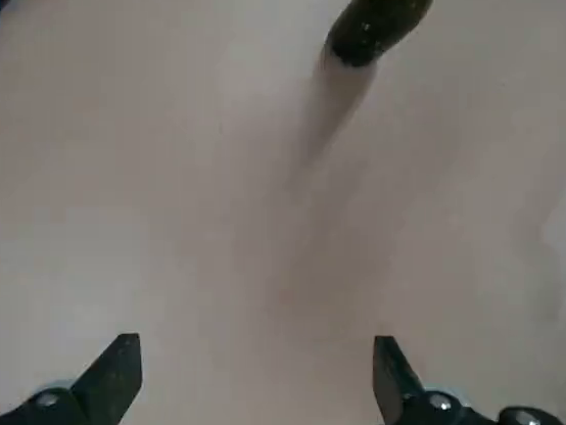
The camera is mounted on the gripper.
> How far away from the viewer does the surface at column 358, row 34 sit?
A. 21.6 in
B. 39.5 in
A
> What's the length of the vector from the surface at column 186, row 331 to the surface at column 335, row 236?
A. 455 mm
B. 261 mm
B
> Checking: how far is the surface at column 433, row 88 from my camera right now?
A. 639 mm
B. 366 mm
A
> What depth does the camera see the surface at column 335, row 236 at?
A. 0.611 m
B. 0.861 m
A
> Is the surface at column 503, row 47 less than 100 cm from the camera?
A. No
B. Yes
B
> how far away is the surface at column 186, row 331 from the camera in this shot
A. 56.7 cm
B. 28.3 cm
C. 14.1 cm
A
